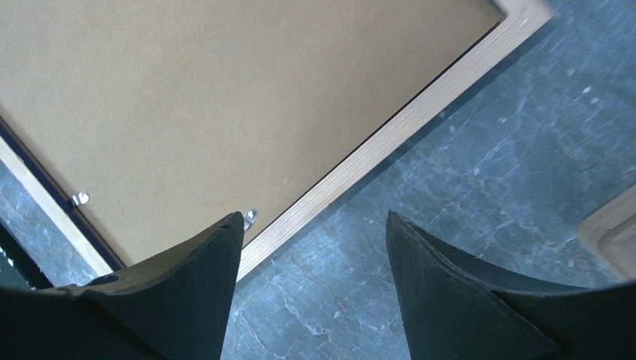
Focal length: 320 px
The approach depth from the fingertips to the small metal clip @ (253, 217) is about 4.3 cm.
The small metal clip @ (253, 217) lies to the gripper's left.
